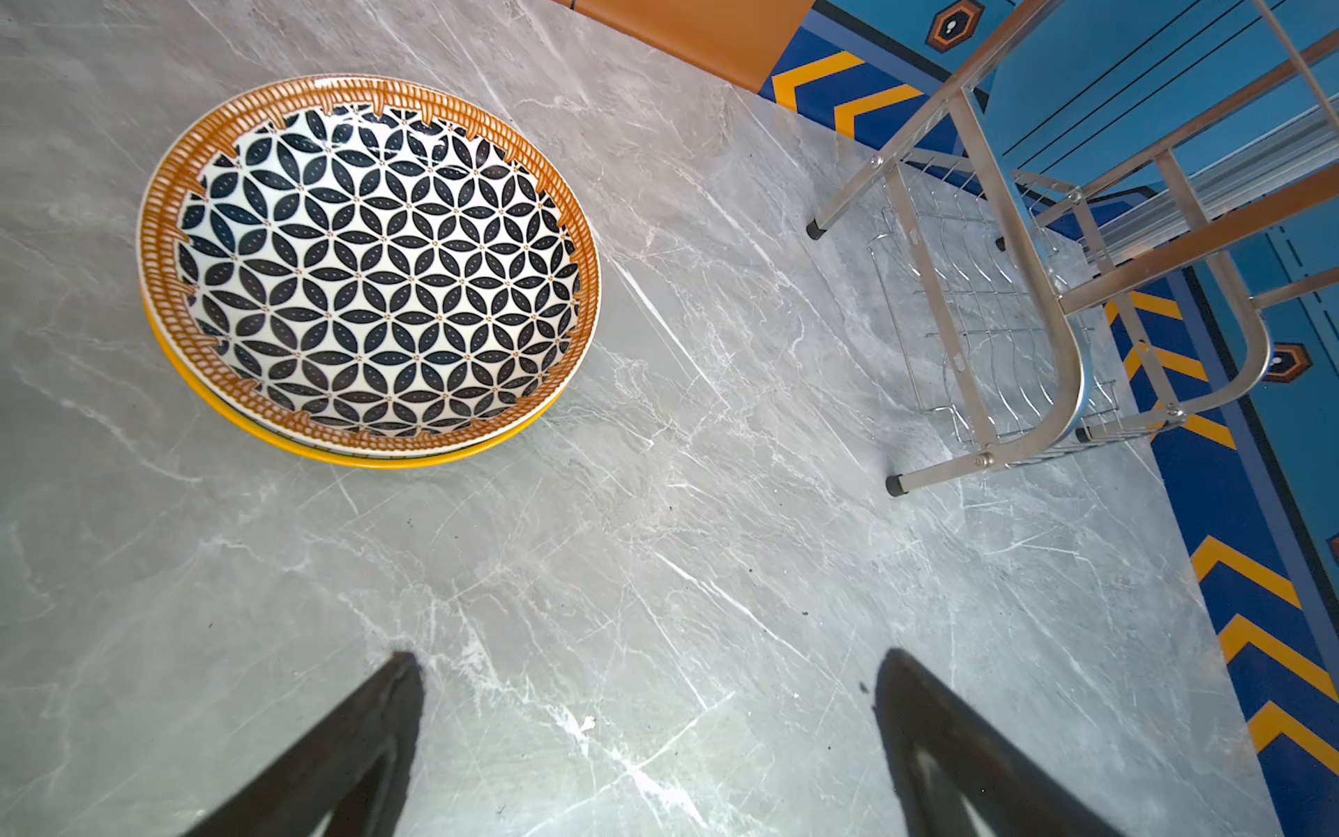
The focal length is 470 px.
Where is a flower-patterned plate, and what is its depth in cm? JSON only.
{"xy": [369, 266], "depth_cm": 26.3}
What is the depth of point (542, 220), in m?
0.298
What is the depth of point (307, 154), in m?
0.255
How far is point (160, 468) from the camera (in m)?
0.213
